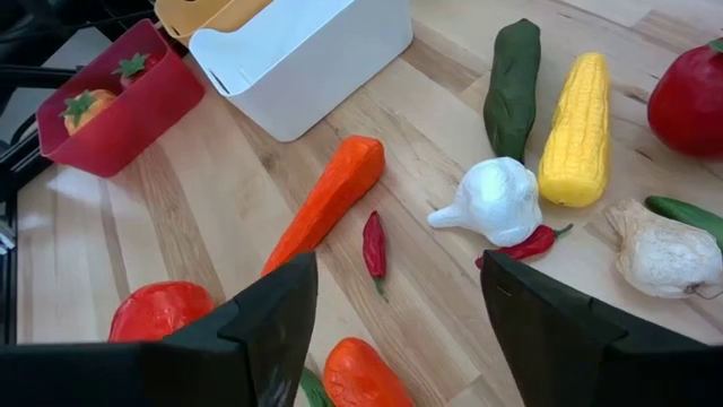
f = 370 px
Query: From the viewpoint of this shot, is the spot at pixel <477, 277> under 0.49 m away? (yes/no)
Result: Yes
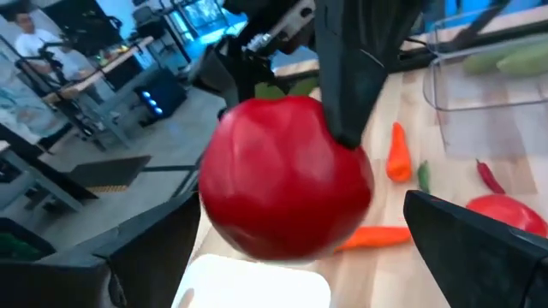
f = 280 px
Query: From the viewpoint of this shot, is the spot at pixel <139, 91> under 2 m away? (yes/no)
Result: No
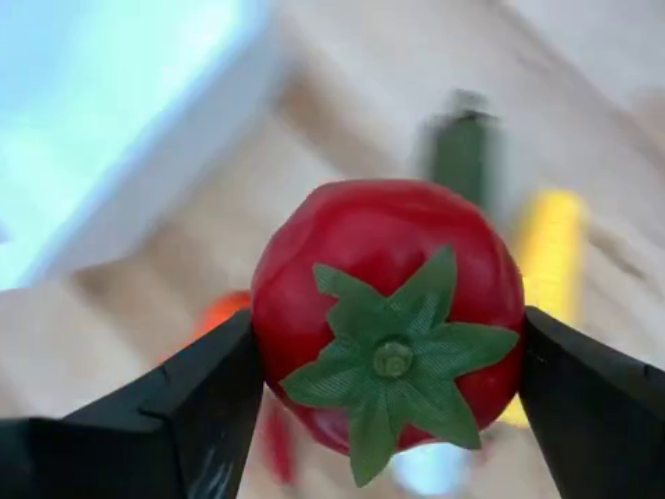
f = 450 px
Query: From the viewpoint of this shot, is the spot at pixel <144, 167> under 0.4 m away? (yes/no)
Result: Yes
